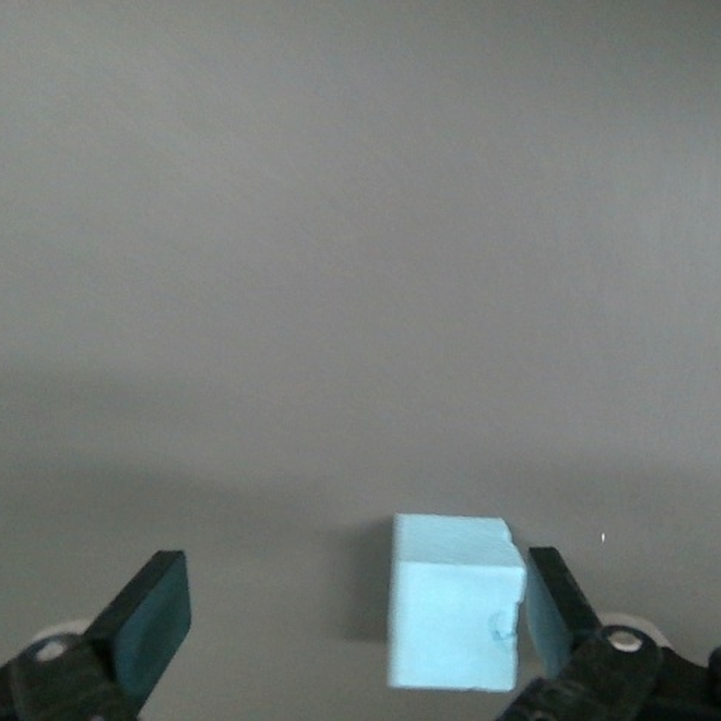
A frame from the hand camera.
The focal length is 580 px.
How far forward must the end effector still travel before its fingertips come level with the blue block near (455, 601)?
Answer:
Approx. 9.1 centimetres.
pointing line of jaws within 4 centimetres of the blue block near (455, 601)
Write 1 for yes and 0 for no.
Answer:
0
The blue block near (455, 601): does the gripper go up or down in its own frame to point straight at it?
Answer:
Down.
